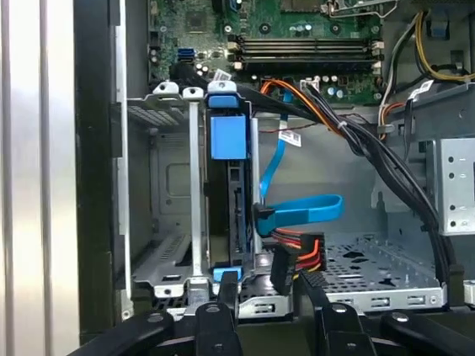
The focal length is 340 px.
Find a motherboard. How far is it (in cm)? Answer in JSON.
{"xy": [249, 17], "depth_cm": 34.8}
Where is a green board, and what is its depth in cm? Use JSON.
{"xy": [184, 21], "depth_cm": 34.4}
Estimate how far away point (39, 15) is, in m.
0.355
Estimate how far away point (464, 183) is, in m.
0.207
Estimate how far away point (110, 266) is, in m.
0.183
